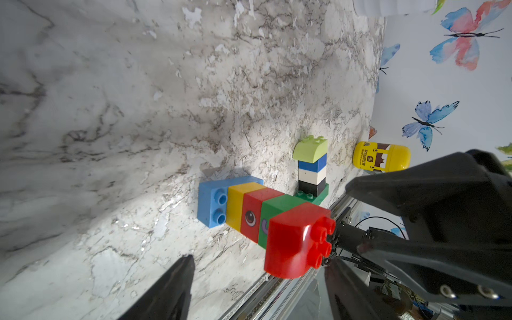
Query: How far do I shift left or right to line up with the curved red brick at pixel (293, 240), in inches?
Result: right 0.8
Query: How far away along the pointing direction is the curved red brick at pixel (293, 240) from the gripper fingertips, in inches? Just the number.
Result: 0.4
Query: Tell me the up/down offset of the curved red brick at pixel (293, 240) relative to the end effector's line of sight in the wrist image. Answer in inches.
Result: up 0.2
